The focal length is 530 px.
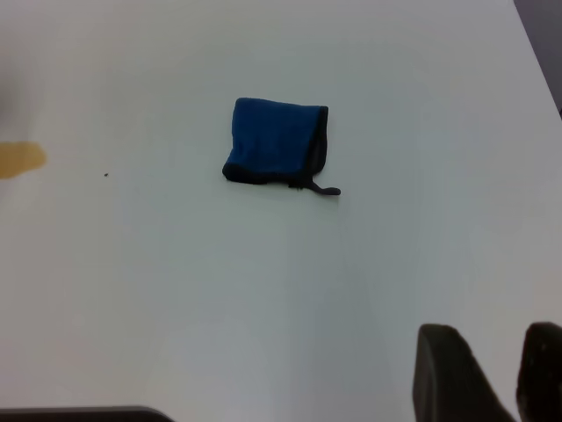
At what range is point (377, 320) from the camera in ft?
1.631

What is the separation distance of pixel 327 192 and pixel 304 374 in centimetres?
19.3

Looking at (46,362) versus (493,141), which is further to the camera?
(493,141)

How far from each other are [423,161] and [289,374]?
0.911 ft

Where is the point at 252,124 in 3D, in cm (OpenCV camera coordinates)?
(-2.7, -10.2, 59.9)

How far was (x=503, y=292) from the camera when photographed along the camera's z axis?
511 mm

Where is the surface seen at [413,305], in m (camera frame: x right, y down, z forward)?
(0.129, 0.085, 0.505)

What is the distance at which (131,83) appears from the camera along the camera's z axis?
0.647 metres

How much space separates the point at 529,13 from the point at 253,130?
0.537 m

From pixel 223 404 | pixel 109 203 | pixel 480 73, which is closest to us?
pixel 223 404

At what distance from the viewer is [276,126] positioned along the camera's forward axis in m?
0.597

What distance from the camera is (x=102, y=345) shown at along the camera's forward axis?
0.484 m

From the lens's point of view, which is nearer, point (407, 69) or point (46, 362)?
point (46, 362)

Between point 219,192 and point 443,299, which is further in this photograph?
point 219,192

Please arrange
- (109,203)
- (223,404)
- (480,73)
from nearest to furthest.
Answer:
1. (223,404)
2. (109,203)
3. (480,73)

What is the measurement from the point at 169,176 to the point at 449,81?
35.5 cm

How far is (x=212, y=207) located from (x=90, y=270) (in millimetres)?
134

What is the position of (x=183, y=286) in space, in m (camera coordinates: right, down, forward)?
(-0.089, 0.068, 0.514)

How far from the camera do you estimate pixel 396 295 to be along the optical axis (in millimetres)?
510

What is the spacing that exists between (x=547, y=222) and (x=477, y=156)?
0.333 feet

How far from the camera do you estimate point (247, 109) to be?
0.609 meters

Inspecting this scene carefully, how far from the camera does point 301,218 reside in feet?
1.815

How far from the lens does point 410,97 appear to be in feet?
2.097
